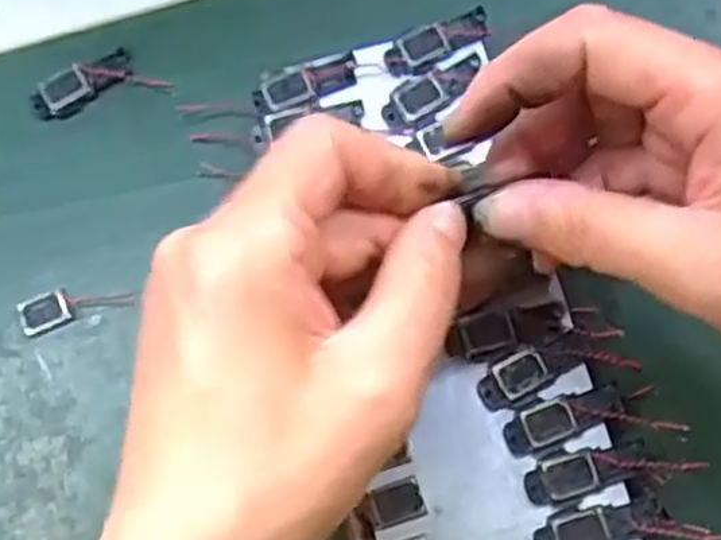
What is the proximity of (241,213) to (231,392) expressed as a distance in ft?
0.134

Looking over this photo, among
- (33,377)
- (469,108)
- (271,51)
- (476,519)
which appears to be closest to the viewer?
(469,108)

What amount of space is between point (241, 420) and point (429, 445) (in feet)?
0.351

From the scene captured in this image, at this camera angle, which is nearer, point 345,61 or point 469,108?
point 469,108

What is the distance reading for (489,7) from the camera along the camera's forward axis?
1.207ft

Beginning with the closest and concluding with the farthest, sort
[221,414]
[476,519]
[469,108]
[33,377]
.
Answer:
[221,414]
[469,108]
[476,519]
[33,377]

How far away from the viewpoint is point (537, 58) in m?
0.227

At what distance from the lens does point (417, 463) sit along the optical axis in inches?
11.56

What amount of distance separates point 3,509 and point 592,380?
0.203 meters

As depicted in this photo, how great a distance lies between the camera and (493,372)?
296 mm

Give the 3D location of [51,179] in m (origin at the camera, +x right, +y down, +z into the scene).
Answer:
(-0.115, -0.034, 0.343)

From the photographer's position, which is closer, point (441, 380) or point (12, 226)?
point (441, 380)

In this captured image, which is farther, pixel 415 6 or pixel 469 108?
pixel 415 6

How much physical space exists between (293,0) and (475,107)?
0.150m

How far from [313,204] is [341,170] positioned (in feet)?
0.041

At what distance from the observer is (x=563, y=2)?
0.364 m

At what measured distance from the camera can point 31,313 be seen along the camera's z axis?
0.325 m

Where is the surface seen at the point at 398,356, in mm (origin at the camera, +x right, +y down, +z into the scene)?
(9, 20, 212)

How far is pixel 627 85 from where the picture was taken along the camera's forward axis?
0.222 meters

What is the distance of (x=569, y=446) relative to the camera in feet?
0.959

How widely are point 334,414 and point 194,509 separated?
3.8cm

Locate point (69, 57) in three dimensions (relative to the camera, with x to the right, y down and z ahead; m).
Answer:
(-0.111, -0.081, 0.352)

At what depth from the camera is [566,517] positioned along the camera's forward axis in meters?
0.282
